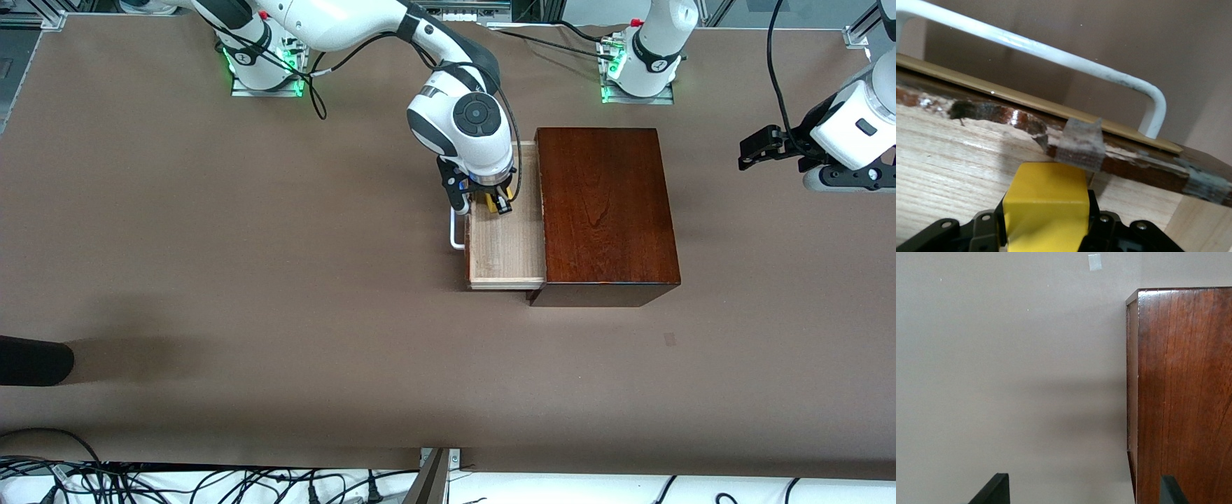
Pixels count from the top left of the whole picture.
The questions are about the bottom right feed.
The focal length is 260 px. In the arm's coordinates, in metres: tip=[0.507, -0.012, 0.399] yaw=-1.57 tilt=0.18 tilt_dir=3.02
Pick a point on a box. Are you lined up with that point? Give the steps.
Box: pixel (1218, 395)
Spot straight below the gripper: (1100, 364)
Offset right in the picture ≈ 0.165 m
Offset up in the picture ≈ -0.005 m
Picture right, in the arm's axes = (cos(yaw), sin(yaw)) = (cos(-1.57), sin(-1.57)) = (0.001, -1.000)
Picture up, in the arm's axes = (-sin(yaw), cos(yaw)) = (1.000, 0.001)
Move = offset right × picture right + offset up × picture up = 0.165 × (0.001, -1.000) + (-0.005) × (1.000, 0.001) = (-0.005, -0.165) m
New position = tip + move = (0.507, -0.012) + (-0.005, -0.165) = (0.502, -0.177) m
Length of the move = √((-0.005)² + (-0.165)²) = 0.165 m
Lined up (within 0.02 m)? 0.165 ≥ 0.02, so no
